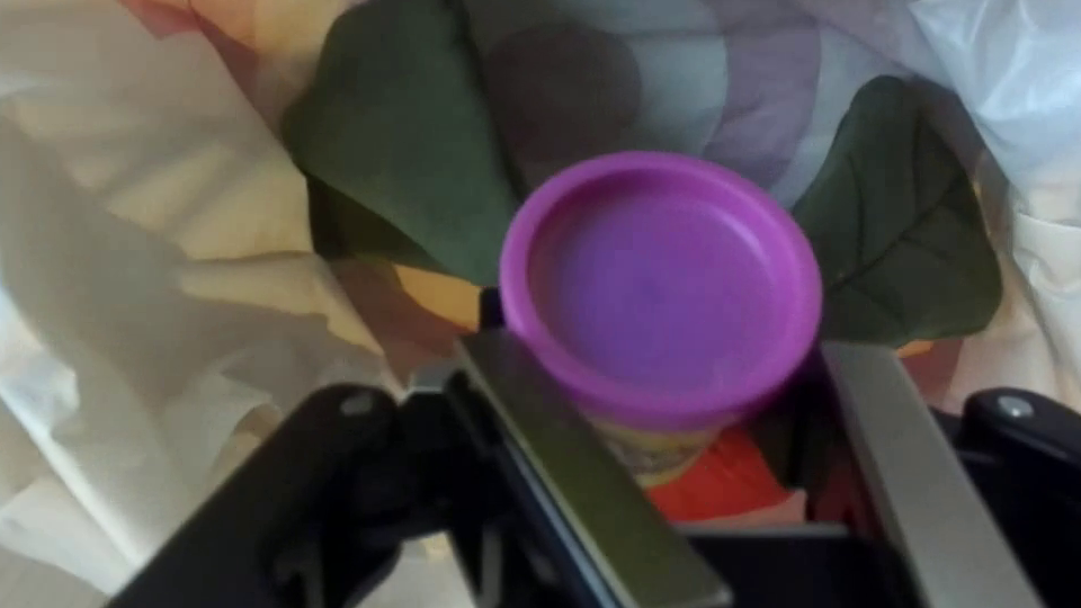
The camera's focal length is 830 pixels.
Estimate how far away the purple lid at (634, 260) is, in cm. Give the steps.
Real size ≈ 4.8 cm
Endpoints: (551, 177), (770, 396)
Size in the image = √((770 − 551)² + (396 − 177)²) = 310 px
Depth = focal length × real size ÷ size in the image = 830 × 4.8 ÷ 310 = 12.9 cm
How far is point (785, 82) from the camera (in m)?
0.211
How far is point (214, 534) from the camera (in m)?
0.087
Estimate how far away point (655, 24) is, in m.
0.209
